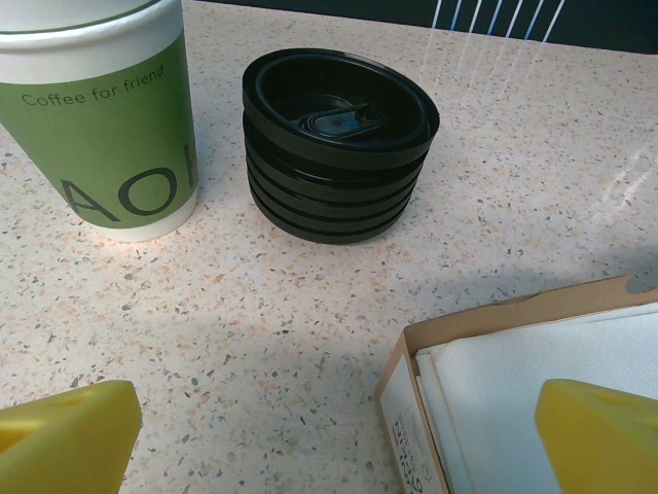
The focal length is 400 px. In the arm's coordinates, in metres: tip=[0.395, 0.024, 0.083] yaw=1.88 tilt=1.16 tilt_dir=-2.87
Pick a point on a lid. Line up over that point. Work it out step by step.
Lid: pixel (24, 15)
Where the gripper would land: (319, 471)
Error right in the picture ≈ -0.091 m
Error up in the picture ≈ 0.089 m
Picture right, in the arm's axes = (cos(yaw), sin(yaw)) = (cos(1.88), sin(1.88)) = (-0.304, 0.953)
Picture up, in the arm's axes = (-sin(yaw), cos(yaw)) = (-0.953, -0.304)
Move = error right * picture right + error up * picture up = -0.091 * (-0.304, 0.953) + 0.089 * (-0.953, -0.304) = (-0.057, -0.114) m
Target = tip + move = (0.395, 0.024) + (-0.057, -0.114) = (0.338, -0.090) m
Distance to move = sqrt((-0.057)^2 + (-0.114)^2) = 0.127 m
Already lined up (within 0.02 m)? 0.127 >= 0.02, so no
